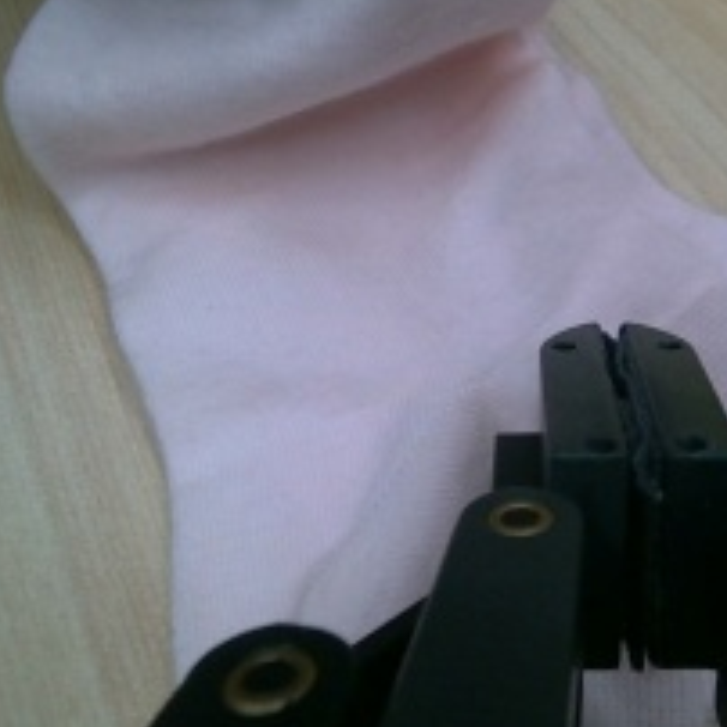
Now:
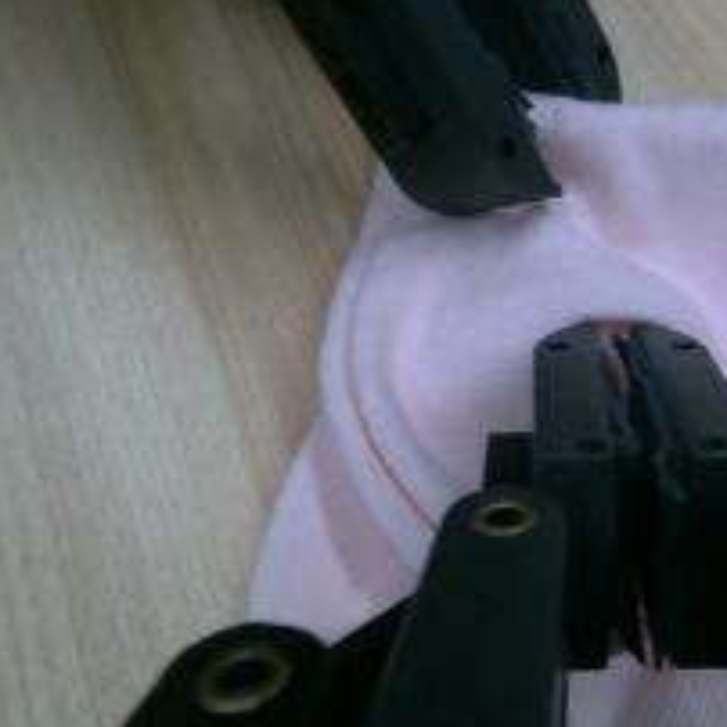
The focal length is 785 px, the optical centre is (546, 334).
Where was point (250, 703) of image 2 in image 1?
on the gripper
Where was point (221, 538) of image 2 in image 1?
[3, 552]
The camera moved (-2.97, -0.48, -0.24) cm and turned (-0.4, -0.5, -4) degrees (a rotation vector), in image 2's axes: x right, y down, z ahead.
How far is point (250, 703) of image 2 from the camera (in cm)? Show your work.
Same point in image 1: it moves with the camera, so can't triangulate
Estimated depth ≈ 4.7 cm
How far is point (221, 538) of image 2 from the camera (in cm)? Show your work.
Same point in image 1: (3, 552)
Lens distortion: small
With the camera's turn undone = (3, 552) rotated by (0.4, 0.5, 4) degrees = (0, 507)
Disparity in x = 0 - 221 = -221 px
Pixels from centre = 0 - 546 = -546 px
Depth = (focal length × move right - pixels from centre × move ahead) / disparity = (785 × (-2.97) - (-546) × (-0.24)) / (-221) = (-2331.45 - 131.04) / (-221) = -2462.49 / (-221) = 11.1 cm
